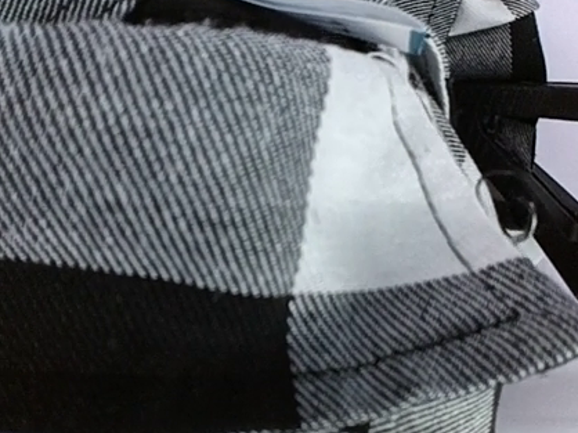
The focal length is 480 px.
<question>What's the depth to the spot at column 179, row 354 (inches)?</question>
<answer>2.3</answer>
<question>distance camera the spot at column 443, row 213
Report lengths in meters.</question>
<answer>0.065</answer>
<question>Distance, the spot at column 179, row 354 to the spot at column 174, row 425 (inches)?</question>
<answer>0.4</answer>
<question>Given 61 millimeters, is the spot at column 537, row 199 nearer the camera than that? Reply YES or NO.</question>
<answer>NO</answer>
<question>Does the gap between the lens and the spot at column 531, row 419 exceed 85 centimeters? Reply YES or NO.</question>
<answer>NO</answer>
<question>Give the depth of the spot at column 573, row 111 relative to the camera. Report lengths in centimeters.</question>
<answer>11.6</answer>
